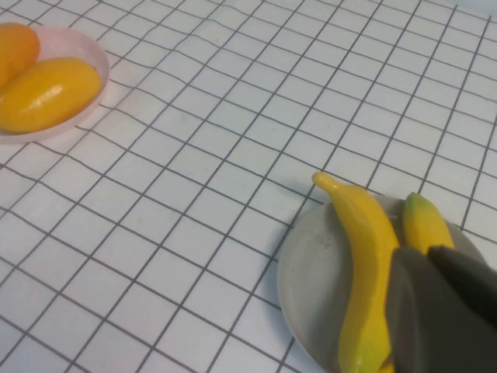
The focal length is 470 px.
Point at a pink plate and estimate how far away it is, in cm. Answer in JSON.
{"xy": [59, 42], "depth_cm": 57.0}
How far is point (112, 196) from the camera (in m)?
0.46
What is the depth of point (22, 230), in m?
0.44
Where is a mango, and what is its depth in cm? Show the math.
Pixel: (56, 88)
Edge pixels: (36, 63), (57, 124)
Apparent span = √((57 - 36)² + (124 - 63)²) = 65 px
Physical span ≈ 6.7 cm
Depth = focal length × physical span / apparent span = 470 × 6.7 / 65 = 48.4 cm
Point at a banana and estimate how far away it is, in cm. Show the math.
Pixel: (423, 223)
Edge pixels: (403, 227), (441, 218)
Apparent span = √((441 - 403)² + (227 - 218)²) = 39 px
Physical span ≈ 3.3 cm
Depth = focal length × physical span / apparent span = 470 × 3.3 / 39 = 39.8 cm
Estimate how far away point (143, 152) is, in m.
0.50
